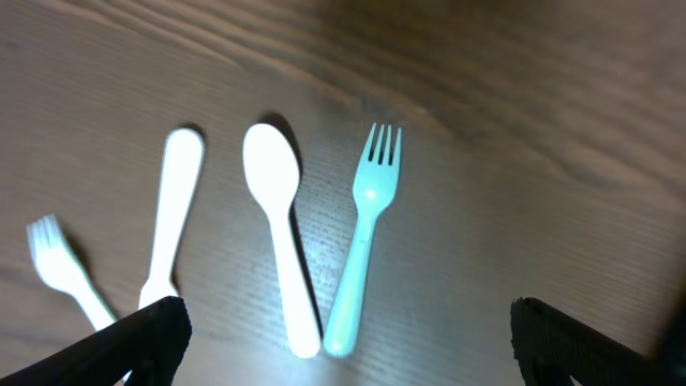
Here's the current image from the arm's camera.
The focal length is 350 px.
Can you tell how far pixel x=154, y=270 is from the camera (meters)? about 0.24 m
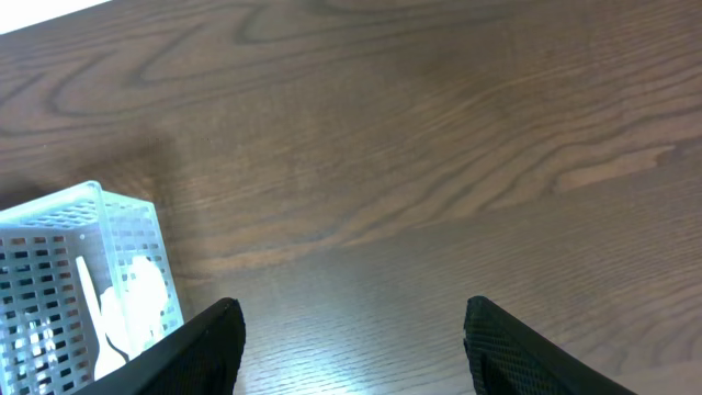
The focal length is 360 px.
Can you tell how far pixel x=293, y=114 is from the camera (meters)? about 0.39 m
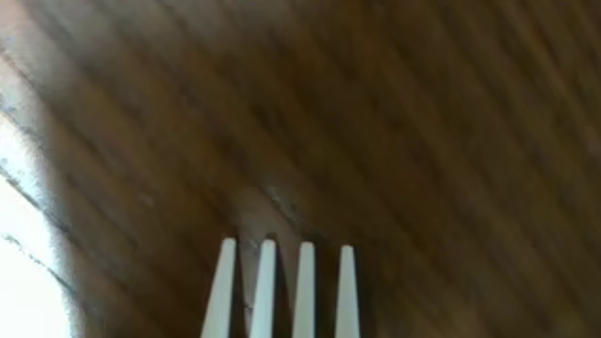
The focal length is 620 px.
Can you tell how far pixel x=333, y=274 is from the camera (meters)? about 0.08 m
